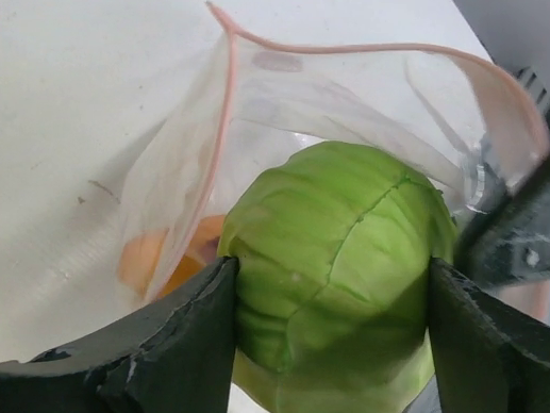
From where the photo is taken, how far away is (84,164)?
0.35 m

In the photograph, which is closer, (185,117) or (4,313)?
(4,313)

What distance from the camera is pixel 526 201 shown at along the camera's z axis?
11.5 centimetres

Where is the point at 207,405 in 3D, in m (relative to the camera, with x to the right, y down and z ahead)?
(-0.015, 0.046, 0.110)

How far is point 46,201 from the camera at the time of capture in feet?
1.11

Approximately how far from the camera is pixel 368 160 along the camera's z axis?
13.7 centimetres

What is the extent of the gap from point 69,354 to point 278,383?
0.06m

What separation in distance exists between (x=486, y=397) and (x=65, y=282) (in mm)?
310

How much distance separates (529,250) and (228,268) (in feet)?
0.28

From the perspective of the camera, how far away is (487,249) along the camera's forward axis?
0.12 m

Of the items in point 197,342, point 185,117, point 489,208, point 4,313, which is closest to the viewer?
point 197,342

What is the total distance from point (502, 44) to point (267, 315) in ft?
2.16

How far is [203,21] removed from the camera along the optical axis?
0.41m

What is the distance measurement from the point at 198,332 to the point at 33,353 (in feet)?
0.87

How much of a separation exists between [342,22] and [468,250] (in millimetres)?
418

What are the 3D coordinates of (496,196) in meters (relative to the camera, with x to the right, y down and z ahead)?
(0.063, -0.003, 0.124)

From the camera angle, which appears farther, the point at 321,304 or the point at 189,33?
the point at 189,33

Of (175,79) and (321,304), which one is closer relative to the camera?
(321,304)

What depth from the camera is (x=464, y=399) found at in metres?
0.10

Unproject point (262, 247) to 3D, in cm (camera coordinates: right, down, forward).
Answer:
(-0.3, 1.1, 12.9)

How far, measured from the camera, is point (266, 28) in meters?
0.44

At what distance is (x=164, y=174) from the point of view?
0.36 m

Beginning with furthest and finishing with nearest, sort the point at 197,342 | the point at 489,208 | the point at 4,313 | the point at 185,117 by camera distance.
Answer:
the point at 185,117 → the point at 4,313 → the point at 489,208 → the point at 197,342
